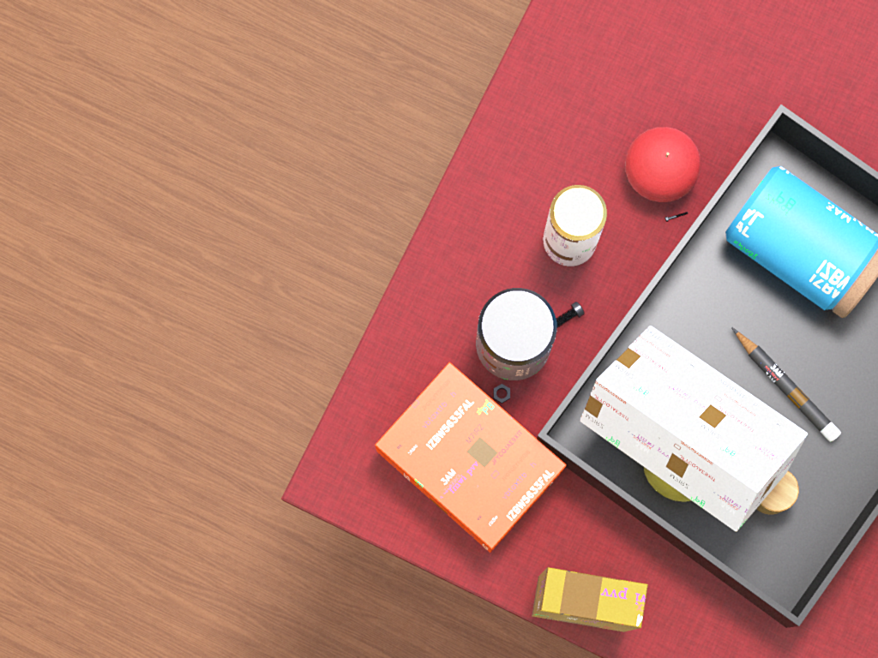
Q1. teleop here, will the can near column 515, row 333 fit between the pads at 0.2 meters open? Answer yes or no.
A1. yes

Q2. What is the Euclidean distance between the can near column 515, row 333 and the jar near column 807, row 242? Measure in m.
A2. 0.29 meters

